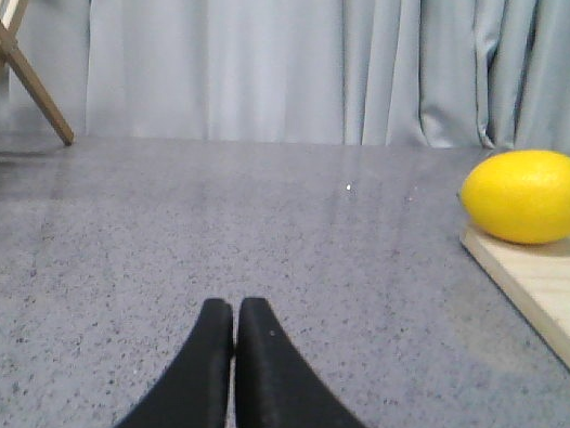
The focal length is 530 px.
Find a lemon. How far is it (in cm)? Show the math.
Location: (521, 195)
Edges: (521, 151), (521, 243)
Size in pixels = 243 - 151 = 92 px
Physical size ≈ 6.6 cm
Distance from the camera = focal length · physical size / size in pixels = 530 · 6.6 / 92 = 38.0 cm
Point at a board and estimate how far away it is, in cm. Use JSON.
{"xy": [541, 276], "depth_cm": 34.8}
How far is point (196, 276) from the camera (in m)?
0.380
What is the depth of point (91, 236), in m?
0.446
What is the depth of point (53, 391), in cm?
26.5
